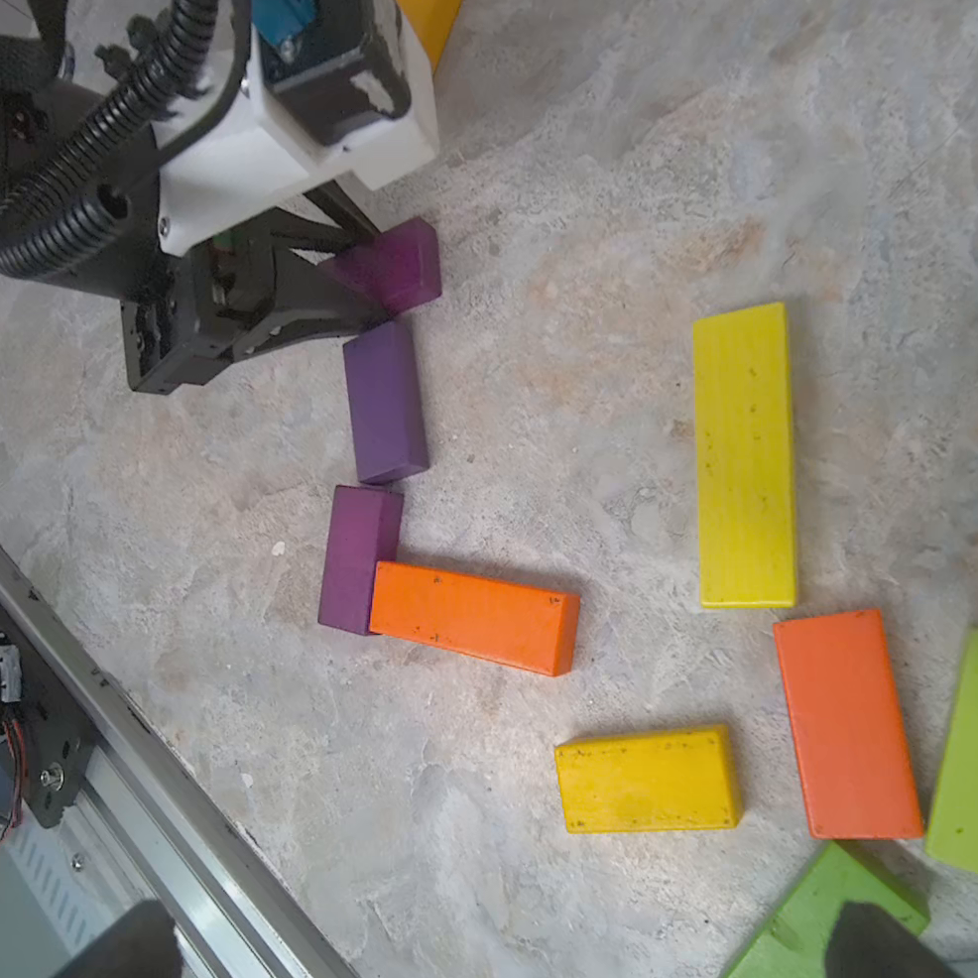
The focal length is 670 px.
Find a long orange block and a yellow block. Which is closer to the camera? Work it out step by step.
Long orange block: pixel (474, 616), depth ~ 26.3 cm
Yellow block: pixel (745, 413), depth ~ 21.6 cm
Depths: 21.6 < 26.3
Closer: yellow block
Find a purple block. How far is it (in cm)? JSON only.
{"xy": [362, 542], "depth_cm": 29.5}
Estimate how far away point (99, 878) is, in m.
0.393
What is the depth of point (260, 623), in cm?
34.5
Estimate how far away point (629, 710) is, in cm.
24.6
